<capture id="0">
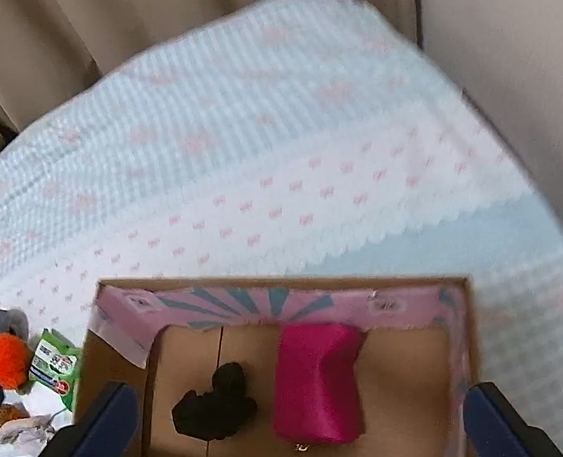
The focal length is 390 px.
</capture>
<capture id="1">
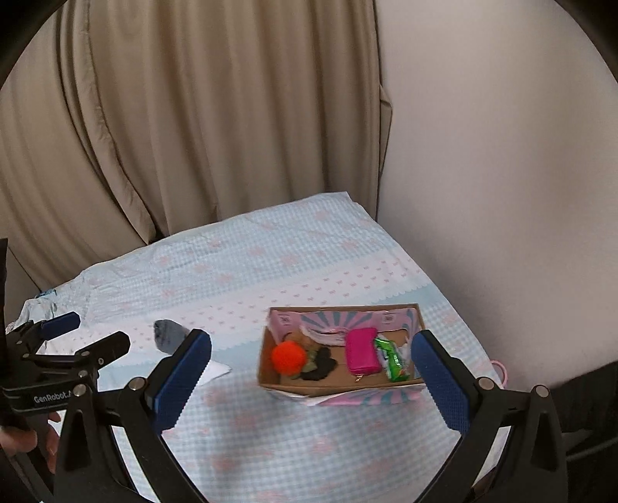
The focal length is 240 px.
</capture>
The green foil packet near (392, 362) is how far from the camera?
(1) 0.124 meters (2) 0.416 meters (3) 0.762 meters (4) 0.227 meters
(2) 0.416 meters
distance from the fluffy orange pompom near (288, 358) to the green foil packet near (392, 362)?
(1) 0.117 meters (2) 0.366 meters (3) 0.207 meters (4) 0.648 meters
(3) 0.207 meters
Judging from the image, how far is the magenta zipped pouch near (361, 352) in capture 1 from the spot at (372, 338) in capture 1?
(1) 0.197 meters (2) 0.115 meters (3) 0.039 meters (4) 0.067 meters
(3) 0.039 meters
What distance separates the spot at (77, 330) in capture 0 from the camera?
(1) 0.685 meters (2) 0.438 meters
(2) 0.438 meters
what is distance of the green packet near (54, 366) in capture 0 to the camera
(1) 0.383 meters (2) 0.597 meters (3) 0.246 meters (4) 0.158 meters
(1) 0.383 meters
